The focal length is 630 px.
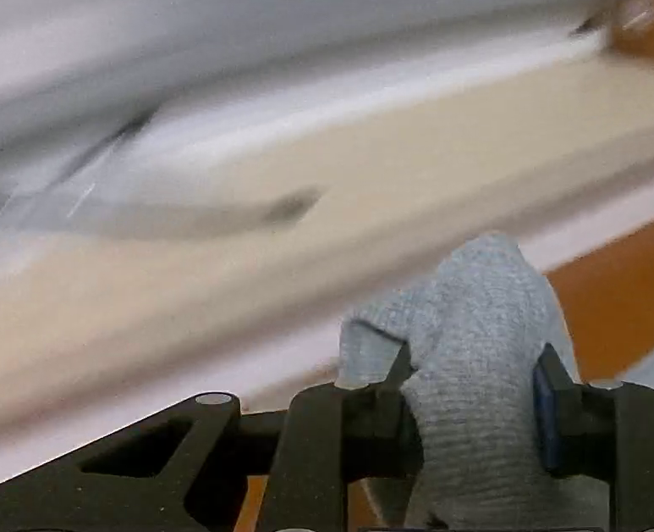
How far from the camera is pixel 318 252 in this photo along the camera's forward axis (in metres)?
0.321

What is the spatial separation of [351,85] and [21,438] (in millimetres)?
320

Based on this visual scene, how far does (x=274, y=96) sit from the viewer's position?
411 millimetres

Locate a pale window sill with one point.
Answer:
[465,151]

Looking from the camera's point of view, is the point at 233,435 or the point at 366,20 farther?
the point at 366,20

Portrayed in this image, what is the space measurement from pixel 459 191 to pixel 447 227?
2.1cm

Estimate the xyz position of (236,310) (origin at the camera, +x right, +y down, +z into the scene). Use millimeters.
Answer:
(-46, 22, 317)

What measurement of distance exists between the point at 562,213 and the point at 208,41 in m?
0.271

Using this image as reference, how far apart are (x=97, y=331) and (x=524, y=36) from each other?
0.378 m

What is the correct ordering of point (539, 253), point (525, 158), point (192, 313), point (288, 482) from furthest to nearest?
point (539, 253), point (525, 158), point (192, 313), point (288, 482)

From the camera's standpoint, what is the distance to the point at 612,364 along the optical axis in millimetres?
362

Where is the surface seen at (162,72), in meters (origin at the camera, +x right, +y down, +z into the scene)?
(-0.102, -0.111, 0.359)

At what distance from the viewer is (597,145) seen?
14.25 inches

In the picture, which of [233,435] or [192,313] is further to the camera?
[192,313]

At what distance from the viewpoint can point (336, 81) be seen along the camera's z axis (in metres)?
0.422

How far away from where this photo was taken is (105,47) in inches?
13.40

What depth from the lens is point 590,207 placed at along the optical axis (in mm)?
442

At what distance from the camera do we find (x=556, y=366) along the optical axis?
0.381ft
